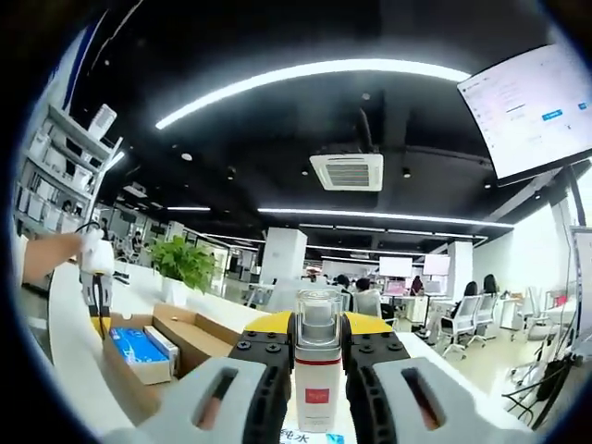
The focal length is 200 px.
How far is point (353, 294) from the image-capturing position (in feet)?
8.144

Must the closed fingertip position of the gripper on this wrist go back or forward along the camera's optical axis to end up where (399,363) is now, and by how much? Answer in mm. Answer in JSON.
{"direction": "back", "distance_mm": 74}

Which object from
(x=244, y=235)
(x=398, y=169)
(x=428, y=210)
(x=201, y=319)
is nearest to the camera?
(x=201, y=319)

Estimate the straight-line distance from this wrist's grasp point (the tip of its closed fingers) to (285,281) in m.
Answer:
1.226

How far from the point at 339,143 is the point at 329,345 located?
2608 millimetres

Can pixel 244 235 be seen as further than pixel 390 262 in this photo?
Yes

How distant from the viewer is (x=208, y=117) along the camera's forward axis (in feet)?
6.856

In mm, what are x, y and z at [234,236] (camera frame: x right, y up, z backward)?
(-2080, -291, -4925)

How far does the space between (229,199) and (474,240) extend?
6.871m

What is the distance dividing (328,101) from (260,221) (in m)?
3.881

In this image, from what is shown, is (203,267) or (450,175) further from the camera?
(450,175)

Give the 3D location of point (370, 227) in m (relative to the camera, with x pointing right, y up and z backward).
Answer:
(1.433, -0.041, -4.674)

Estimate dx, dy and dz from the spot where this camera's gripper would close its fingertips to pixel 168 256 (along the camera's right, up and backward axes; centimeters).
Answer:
(-64.0, -8.2, -55.0)

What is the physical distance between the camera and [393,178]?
2.876 meters

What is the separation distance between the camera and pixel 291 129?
2.276m

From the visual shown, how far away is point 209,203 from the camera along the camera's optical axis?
14.694 ft

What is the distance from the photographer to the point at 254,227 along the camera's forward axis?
5114mm

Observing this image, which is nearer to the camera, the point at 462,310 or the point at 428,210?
the point at 462,310

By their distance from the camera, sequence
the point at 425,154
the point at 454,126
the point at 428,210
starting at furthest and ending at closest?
the point at 428,210
the point at 425,154
the point at 454,126

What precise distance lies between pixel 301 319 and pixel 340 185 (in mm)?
2964

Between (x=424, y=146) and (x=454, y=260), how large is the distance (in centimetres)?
390.8

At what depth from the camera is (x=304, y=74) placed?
1.321 meters

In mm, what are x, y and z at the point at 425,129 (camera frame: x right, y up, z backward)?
(1363, 1168, -1865)

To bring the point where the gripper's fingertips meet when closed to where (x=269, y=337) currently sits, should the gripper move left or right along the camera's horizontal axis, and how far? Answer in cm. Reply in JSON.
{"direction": "left", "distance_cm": 3.1}

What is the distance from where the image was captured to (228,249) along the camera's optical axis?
4969 millimetres

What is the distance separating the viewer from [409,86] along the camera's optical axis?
1413mm

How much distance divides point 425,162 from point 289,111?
1987 mm
